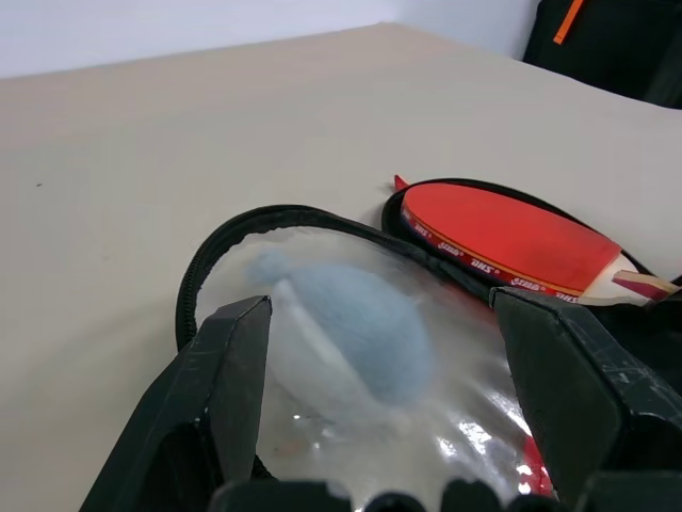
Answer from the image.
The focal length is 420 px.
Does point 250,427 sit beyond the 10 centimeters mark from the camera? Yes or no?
No
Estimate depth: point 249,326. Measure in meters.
0.086 meters
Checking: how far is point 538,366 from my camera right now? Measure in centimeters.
8.2 centimeters
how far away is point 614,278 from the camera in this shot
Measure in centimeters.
23.5 centimeters
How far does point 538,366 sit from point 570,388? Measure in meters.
0.011 meters
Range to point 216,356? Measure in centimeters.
7.0 centimeters
